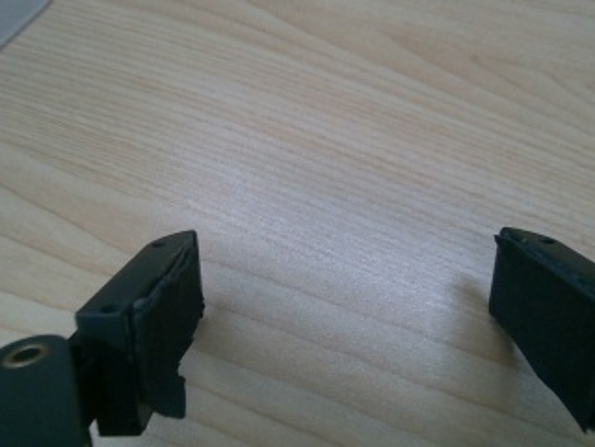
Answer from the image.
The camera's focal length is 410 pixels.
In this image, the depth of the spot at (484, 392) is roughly 94 mm.
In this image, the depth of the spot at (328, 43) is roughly 152 mm.
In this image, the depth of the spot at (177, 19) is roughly 162 mm.
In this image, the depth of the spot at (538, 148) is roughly 126 mm.
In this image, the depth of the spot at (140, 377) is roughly 62 mm.
